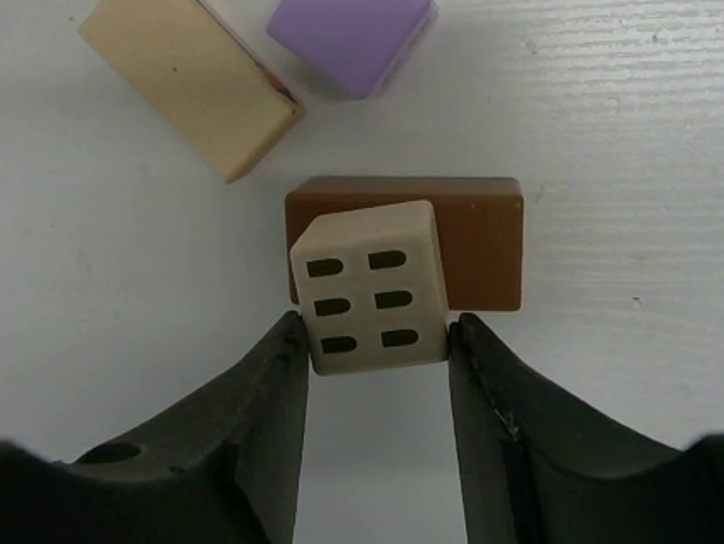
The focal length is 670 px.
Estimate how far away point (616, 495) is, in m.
0.04
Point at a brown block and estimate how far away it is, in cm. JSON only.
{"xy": [478, 210], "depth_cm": 16.1}
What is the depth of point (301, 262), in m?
0.14
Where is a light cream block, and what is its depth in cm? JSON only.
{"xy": [152, 27], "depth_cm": 17.8}
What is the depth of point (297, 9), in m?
0.16
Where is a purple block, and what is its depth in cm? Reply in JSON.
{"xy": [351, 14], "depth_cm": 15.6}
